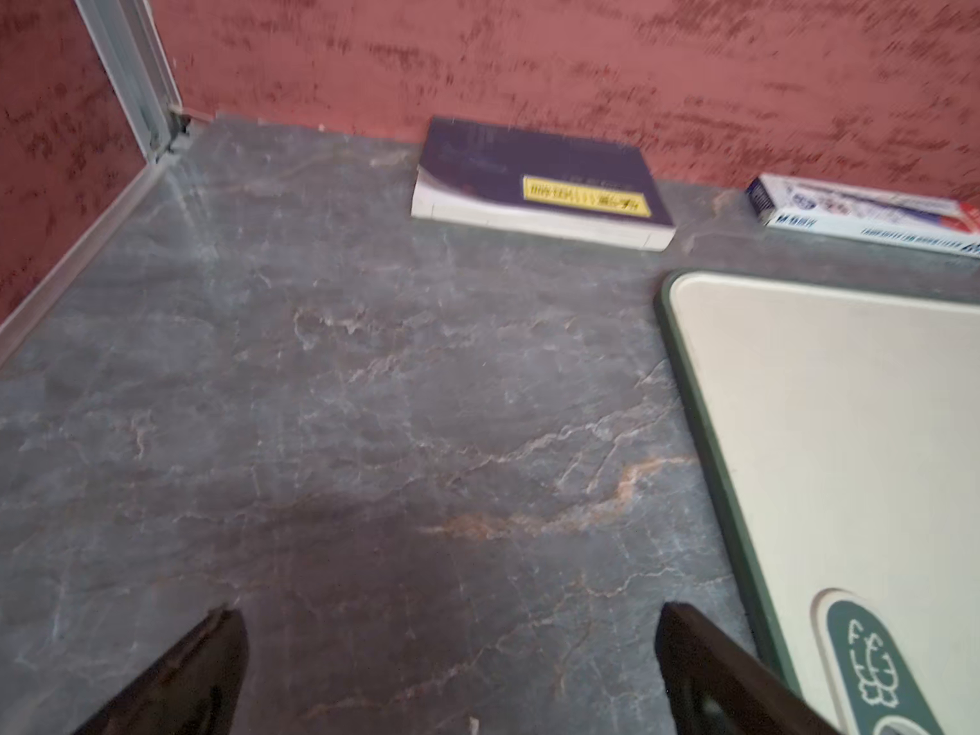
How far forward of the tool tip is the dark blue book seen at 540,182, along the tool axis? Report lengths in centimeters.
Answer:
approx. 28.8cm
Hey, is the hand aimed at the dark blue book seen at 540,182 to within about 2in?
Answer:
no
